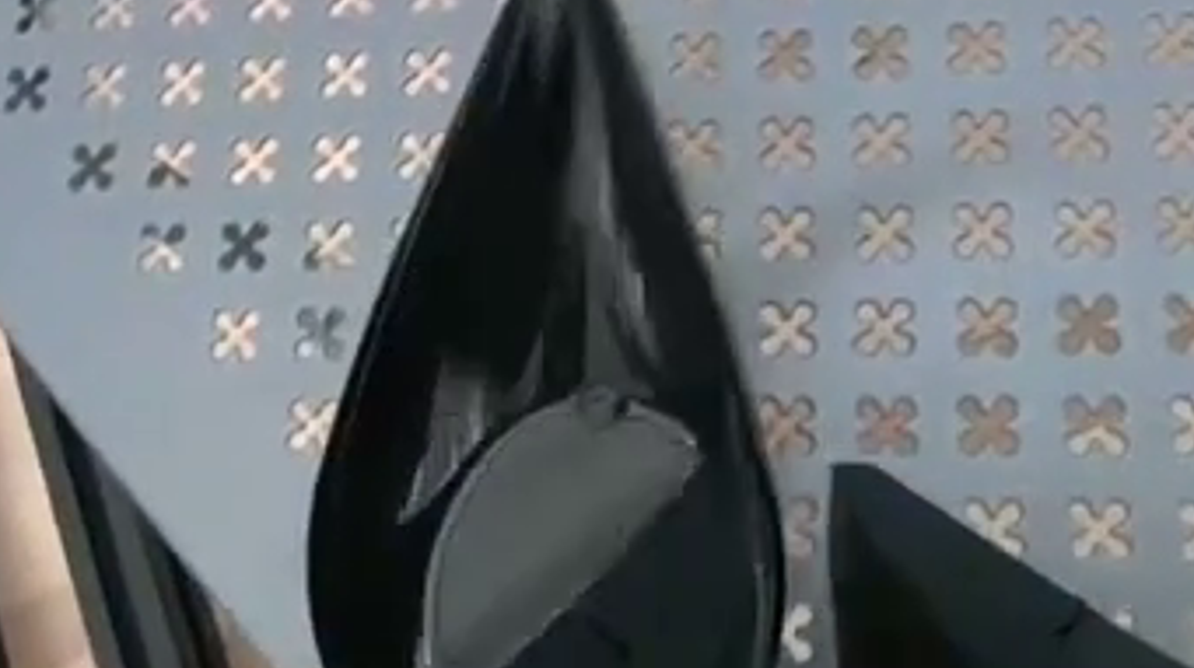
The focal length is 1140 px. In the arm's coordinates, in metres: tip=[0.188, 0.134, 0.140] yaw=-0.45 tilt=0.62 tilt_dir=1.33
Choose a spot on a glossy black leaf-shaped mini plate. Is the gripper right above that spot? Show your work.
Glossy black leaf-shaped mini plate: pixel (544, 351)
Spot straight below the gripper: (808, 538)
Gap right in the image ≈ -0.027 m
Gap up in the image ≈ 0.019 m
Image right, in the arm's axes = (cos(yaw), sin(yaw)) = (cos(-0.45), sin(-0.45)) = (0.900, -0.435)
Image up, in the arm's axes = (-sin(yaw), cos(yaw)) = (0.435, 0.900)
Move = gap right × image right + gap up × image up = -0.027 × (0.900, -0.435) + 0.019 × (0.435, 0.900) = (-0.016, 0.029) m
Target = tip + move = (0.188, 0.134) + (-0.016, 0.029) = (0.172, 0.163) m
Length of the move = √((-0.016)² + 0.029²) = 0.033 m
Lined up (within 0.02 m)? 0.033 ≥ 0.02, so no
